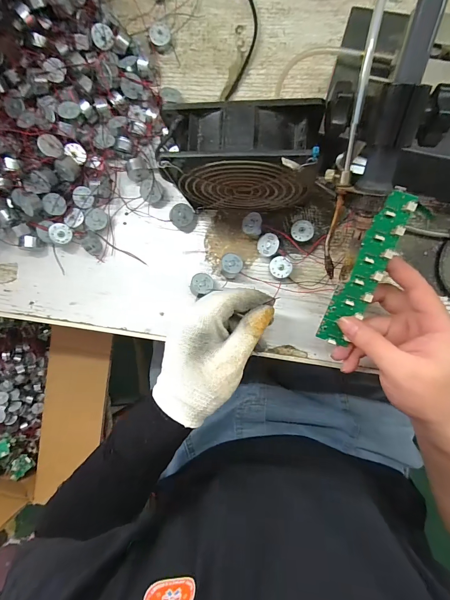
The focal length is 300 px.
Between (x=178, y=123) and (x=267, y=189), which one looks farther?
(x=267, y=189)

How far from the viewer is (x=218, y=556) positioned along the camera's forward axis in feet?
0.801

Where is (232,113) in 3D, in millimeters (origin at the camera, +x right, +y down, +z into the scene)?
(6, -133, 211)

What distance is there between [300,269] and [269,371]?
0.247 meters

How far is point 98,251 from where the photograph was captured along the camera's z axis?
344 millimetres

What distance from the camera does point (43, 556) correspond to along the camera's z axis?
0.271 meters

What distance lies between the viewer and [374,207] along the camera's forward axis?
19.4 centimetres

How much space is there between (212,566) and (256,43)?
0.508m

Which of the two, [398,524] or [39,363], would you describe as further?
[39,363]

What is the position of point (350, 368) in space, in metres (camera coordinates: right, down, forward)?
(0.117, 0.064, 0.277)

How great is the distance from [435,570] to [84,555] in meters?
0.315

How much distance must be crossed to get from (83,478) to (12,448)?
36.8cm

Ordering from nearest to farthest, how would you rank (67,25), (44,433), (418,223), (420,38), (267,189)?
(420,38)
(267,189)
(418,223)
(67,25)
(44,433)

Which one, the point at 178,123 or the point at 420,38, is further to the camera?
the point at 178,123

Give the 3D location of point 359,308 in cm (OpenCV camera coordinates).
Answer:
(12.0, 0.8, 26.5)

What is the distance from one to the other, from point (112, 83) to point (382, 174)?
0.994 feet

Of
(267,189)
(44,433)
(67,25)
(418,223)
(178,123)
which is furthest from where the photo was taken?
(44,433)

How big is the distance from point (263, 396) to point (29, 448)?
20.21 inches

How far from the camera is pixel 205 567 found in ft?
0.767

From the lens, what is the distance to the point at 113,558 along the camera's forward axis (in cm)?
25.1

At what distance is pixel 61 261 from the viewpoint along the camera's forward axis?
0.349 metres

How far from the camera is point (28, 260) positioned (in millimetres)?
353

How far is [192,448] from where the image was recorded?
42.8 centimetres
